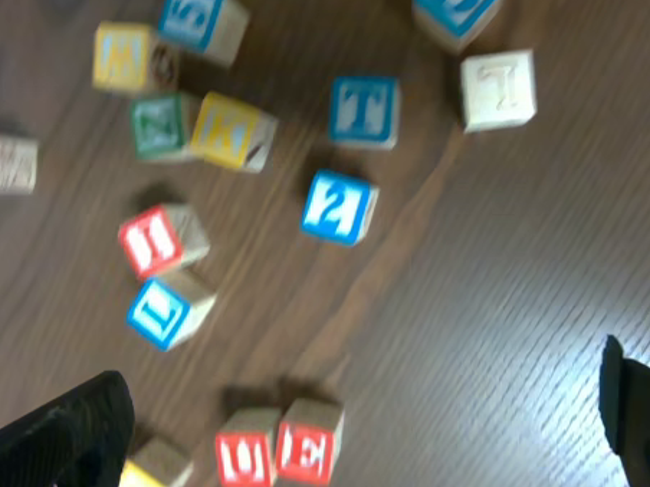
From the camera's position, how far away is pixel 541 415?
245mm

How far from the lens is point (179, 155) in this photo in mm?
262

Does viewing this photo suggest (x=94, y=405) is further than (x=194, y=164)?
No

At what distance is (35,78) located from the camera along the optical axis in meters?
0.300

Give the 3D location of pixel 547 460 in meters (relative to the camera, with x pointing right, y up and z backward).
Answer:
(0.122, -0.119, -0.247)

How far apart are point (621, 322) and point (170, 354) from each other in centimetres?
25.9

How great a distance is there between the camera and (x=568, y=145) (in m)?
0.229

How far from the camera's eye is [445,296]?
0.252 metres

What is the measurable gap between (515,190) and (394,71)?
90 millimetres

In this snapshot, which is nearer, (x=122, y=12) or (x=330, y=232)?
(x=330, y=232)

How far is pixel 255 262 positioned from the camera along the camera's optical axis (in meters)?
0.277

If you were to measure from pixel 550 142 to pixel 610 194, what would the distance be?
40 millimetres

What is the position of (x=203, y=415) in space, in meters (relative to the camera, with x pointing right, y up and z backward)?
(-0.074, -0.107, -0.295)

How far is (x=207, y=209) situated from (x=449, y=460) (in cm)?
20.1

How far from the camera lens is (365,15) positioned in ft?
0.812

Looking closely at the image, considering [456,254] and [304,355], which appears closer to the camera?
[456,254]

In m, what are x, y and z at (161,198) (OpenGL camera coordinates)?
(-0.097, 0.027, -0.287)

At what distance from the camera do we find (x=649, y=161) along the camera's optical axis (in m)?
0.220

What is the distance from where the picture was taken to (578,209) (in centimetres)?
23.1

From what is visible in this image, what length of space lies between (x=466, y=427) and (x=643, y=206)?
0.494ft

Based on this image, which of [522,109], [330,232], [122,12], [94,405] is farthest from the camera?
[122,12]

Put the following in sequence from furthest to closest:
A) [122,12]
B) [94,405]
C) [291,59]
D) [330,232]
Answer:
[122,12] → [291,59] → [330,232] → [94,405]

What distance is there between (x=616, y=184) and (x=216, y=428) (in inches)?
10.53
